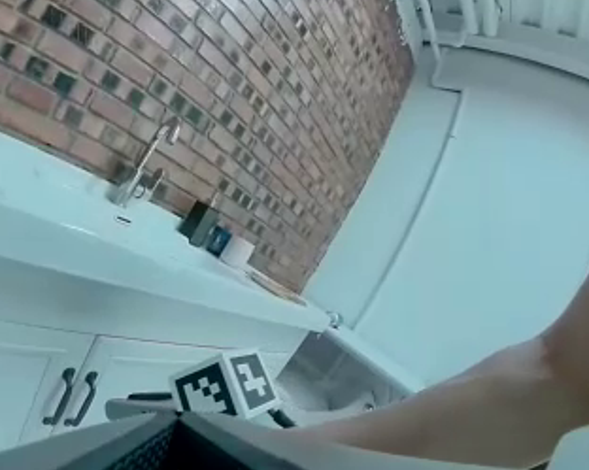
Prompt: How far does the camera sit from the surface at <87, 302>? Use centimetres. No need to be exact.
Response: around 27 centimeters

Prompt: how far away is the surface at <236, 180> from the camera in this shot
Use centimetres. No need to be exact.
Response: around 105 centimeters

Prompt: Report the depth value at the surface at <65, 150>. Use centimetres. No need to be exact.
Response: around 53 centimeters

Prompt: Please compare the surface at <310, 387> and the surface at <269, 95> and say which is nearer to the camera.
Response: the surface at <269, 95>

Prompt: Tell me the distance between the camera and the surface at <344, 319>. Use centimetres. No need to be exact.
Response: around 167 centimeters

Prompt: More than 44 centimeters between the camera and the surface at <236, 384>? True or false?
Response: false

